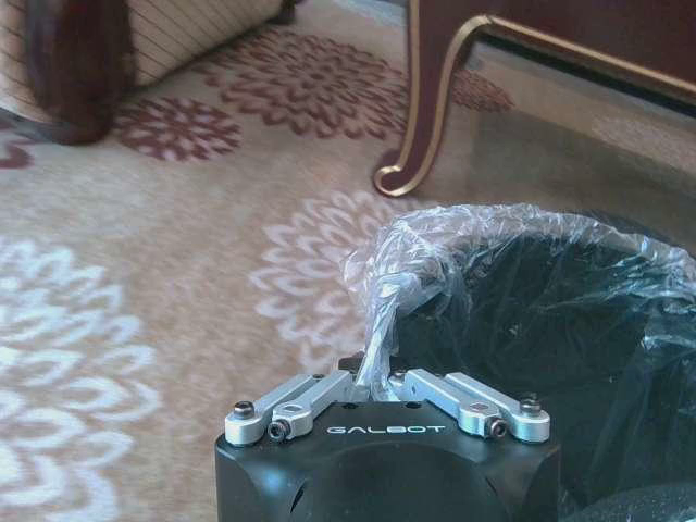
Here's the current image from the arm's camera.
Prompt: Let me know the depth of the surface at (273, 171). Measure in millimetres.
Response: The surface at (273, 171) sits 737 mm from the camera.

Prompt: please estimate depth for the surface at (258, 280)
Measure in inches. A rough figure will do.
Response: The camera is separated from the surface at (258, 280) by 22 in.

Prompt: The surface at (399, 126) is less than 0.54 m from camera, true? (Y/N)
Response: N

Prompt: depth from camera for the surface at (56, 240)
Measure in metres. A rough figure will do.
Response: In camera coordinates, the surface at (56, 240) has a depth of 0.53 m.

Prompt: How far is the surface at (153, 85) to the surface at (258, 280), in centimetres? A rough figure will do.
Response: The vector from the surface at (153, 85) to the surface at (258, 280) has a length of 53 cm.

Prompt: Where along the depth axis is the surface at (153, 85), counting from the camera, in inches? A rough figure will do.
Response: The estimated depth of the surface at (153, 85) from the camera is 33 in.

